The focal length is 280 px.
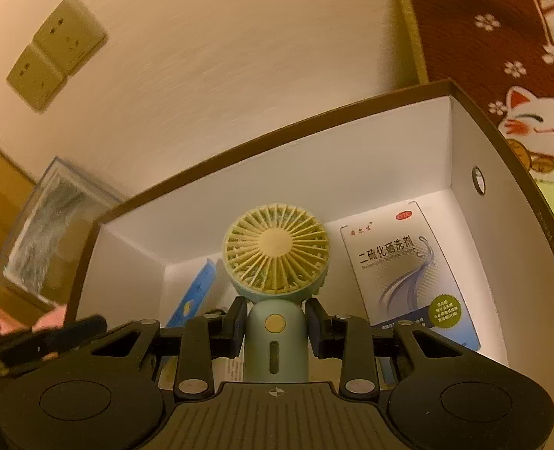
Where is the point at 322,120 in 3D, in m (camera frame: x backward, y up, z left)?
(-0.177, 0.069, -0.030)

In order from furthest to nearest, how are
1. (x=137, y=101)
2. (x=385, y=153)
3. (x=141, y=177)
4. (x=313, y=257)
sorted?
1. (x=141, y=177)
2. (x=137, y=101)
3. (x=385, y=153)
4. (x=313, y=257)

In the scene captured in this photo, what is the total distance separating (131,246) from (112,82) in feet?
0.707

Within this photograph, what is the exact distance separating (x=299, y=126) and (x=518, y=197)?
0.141m

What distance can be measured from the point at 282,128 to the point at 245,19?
18.7 centimetres

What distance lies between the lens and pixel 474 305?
0.171m

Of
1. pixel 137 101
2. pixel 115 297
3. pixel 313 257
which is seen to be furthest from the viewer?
pixel 137 101

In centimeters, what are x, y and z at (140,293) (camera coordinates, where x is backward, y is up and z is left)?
(-28.6, -7.5, 15.3)

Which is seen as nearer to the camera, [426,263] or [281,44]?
[426,263]

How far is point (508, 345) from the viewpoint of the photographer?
5.39 inches

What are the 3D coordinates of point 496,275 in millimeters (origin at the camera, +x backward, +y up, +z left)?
(-156, -34, -157)

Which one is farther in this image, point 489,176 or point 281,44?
point 281,44

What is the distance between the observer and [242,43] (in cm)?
28.2

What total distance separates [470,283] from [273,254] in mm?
161

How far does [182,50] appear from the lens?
0.278 m

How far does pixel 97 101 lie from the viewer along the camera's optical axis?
30.5 centimetres

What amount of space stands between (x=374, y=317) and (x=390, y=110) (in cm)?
13.3

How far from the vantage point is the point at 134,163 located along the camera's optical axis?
397 millimetres

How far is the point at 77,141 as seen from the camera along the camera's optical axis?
34.3 centimetres

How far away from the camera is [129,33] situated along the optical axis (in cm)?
24.5

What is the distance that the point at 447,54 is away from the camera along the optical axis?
0.469 ft

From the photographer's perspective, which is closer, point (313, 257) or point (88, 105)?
point (313, 257)

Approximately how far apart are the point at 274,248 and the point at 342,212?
0.132m
